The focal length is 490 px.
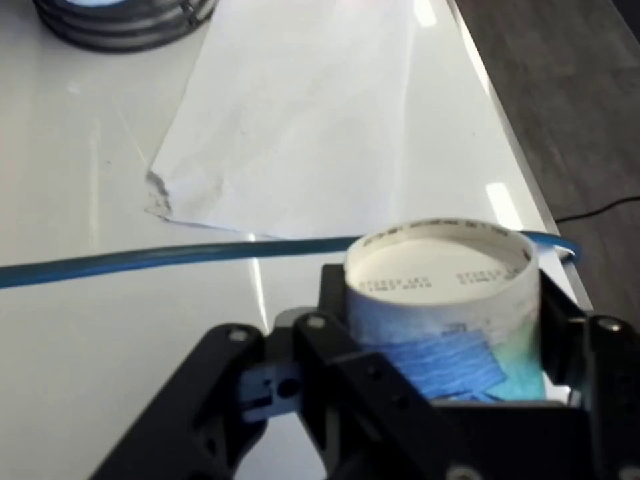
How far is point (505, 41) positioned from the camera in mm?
1776

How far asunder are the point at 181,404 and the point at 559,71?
6.380ft

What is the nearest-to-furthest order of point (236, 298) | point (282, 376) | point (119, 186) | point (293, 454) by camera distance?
point (282, 376), point (293, 454), point (236, 298), point (119, 186)

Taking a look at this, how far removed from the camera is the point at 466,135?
398 millimetres

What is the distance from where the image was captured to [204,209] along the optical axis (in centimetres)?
35.9

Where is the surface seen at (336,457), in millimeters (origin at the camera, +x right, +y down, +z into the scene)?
(3, 46, 103)

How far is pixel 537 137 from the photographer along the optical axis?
5.171ft

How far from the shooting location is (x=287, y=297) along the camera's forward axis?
1.088 ft

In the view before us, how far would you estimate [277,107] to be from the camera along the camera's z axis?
402mm

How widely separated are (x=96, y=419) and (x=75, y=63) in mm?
293

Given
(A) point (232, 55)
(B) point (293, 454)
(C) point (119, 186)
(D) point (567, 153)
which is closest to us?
(B) point (293, 454)

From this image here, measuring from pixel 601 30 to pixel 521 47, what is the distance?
334mm

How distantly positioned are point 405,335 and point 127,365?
0.237 meters

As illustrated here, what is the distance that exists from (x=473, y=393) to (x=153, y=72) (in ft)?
1.266

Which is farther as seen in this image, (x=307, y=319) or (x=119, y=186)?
(x=119, y=186)

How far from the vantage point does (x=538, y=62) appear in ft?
5.674

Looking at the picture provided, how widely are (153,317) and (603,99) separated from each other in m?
1.791

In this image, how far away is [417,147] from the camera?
0.391m

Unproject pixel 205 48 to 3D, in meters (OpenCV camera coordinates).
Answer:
(-0.099, -0.166, 0.428)

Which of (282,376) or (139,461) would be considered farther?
(282,376)

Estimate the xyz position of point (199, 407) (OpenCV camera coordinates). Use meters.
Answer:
(-0.022, 0.031, 0.092)

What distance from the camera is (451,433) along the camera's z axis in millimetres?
76
